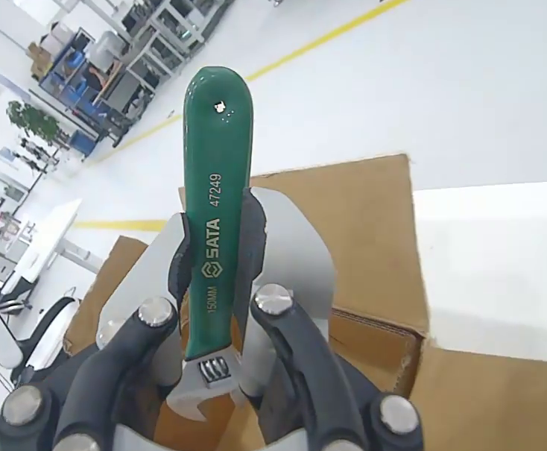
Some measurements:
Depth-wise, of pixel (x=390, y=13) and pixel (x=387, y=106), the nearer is pixel (x=387, y=106).
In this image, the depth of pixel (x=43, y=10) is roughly 17.1 ft.
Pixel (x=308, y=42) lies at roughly 8.4 ft from the camera.
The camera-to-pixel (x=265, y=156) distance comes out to 7.0 ft.
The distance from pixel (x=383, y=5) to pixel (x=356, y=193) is 7.5 ft.
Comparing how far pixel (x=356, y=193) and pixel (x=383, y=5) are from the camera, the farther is pixel (x=383, y=5).
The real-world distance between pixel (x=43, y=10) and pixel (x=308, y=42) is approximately 17.4 ft.
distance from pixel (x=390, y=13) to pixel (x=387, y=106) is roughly 2.5 ft
